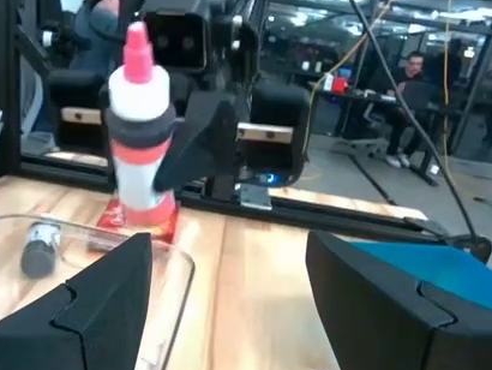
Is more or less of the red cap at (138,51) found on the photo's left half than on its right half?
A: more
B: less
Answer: A: more
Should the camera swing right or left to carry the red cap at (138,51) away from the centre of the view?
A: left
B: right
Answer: B: right
